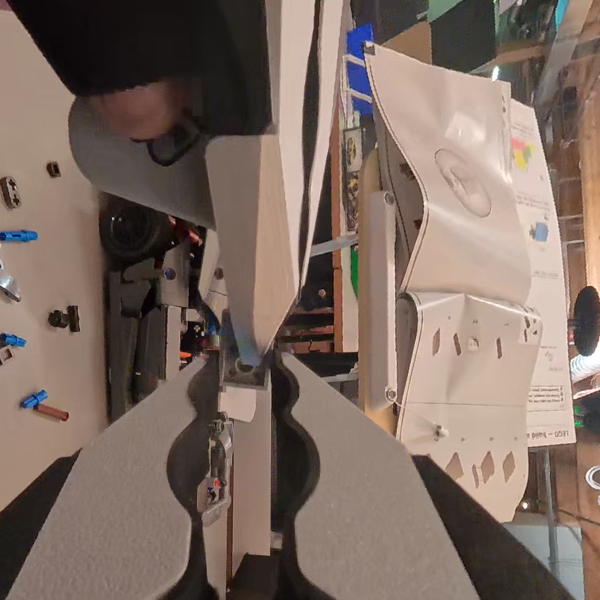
Q1. Please tell me the depth of the spot at [472, 86] as seen from the camera. (Unit: cm)
A1. 64.4

Q2. the open booklet at [462, 231] further than 73 cm from cam
(yes/no)
A2. No

Q3. Who is nearer to the camera, the spot at [247, 545] or the small grey plate at [243, 374]?
A3. small grey plate at [243, 374]

Q4. If I'm looking through this camera, how far away is the spot at [498, 203]? (Unit: cm)
A4. 60.8

